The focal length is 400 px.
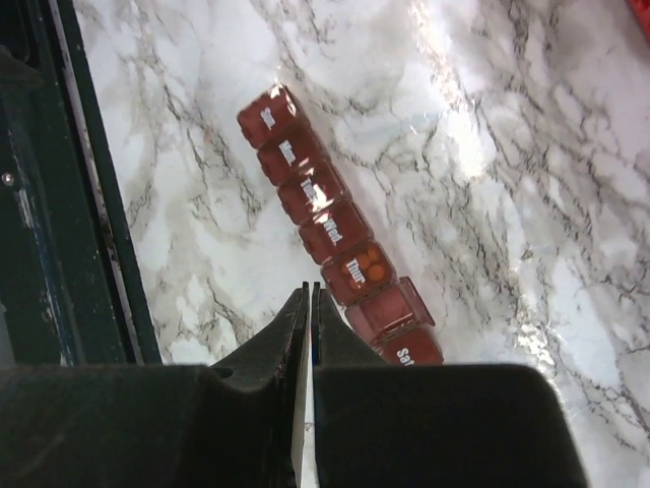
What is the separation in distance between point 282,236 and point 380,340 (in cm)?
9.7

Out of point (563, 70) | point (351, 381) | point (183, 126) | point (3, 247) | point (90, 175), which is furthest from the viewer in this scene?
point (3, 247)

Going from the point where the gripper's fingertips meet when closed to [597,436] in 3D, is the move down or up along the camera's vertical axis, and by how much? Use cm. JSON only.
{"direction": "down", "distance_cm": 8.8}

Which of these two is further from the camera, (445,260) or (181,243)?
(181,243)

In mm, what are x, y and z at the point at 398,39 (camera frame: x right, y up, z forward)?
(44, 130, 248)

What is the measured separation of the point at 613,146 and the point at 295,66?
0.199m

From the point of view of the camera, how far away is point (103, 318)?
0.333m

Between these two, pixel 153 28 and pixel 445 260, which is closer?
pixel 445 260

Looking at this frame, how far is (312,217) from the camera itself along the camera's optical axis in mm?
246

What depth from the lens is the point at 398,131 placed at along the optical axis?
9.86 inches

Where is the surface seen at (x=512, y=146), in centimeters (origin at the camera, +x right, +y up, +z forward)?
(10.8, 5.8, 23.1)

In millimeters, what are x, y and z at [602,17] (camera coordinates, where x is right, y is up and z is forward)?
(150, 124, 214)

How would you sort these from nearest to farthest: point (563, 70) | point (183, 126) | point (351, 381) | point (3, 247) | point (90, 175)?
point (351, 381) < point (563, 70) < point (183, 126) < point (90, 175) < point (3, 247)

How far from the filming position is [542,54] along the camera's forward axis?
0.224 meters

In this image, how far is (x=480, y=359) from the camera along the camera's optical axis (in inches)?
9.46

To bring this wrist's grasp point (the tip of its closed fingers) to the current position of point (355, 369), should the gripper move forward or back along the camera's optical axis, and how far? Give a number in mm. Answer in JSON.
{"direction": "back", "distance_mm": 115}

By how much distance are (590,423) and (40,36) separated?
0.501 meters

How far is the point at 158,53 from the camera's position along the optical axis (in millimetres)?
304

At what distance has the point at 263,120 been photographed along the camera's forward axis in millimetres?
254

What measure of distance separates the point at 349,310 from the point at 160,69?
0.233m

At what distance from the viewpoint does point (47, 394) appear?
0.033 m

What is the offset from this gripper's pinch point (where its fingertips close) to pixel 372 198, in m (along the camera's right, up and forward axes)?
(0.035, 0.050, 0.108)

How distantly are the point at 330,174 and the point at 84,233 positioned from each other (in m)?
0.230

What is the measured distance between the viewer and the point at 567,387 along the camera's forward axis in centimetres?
22.6

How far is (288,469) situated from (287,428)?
1.2cm

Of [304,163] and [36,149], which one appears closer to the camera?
[304,163]

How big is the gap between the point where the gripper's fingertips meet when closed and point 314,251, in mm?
99
